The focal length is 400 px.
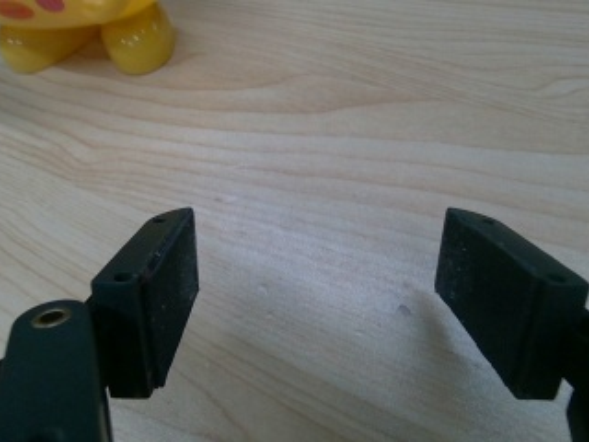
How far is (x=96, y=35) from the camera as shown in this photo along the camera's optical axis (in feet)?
0.662

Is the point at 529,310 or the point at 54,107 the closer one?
the point at 529,310

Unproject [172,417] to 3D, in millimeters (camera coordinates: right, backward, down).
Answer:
(-33, -105, 52)

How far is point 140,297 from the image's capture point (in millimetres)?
68

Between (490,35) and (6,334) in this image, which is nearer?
(6,334)

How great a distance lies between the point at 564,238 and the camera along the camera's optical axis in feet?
0.396

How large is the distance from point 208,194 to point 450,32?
0.423 ft

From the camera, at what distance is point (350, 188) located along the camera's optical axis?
0.138 m

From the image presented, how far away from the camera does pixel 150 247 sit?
3.09 inches

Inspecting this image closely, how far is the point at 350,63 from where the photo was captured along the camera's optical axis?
0.173 meters

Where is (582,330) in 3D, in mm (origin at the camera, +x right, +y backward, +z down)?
(48, -68, 18)

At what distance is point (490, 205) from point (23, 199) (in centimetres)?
16.8

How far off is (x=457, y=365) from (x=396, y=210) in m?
0.050

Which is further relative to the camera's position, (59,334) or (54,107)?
(54,107)

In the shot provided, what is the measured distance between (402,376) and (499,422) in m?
0.024

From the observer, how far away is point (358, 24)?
188mm

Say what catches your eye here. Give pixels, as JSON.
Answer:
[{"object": "toy", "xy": [63, 28]}]

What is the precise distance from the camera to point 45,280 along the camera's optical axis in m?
0.131
